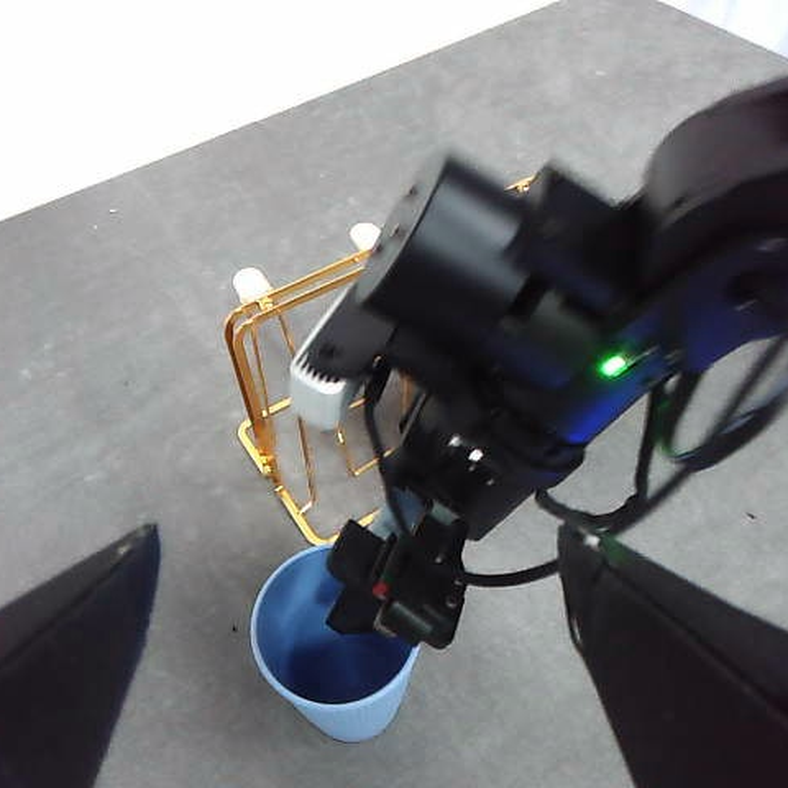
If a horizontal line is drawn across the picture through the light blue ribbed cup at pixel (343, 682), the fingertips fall above it.
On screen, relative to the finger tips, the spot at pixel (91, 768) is lower.
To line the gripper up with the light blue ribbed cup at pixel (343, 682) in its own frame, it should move 0.009m to the left and 0.242m down.
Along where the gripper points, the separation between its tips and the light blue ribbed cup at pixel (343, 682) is 0.240m.
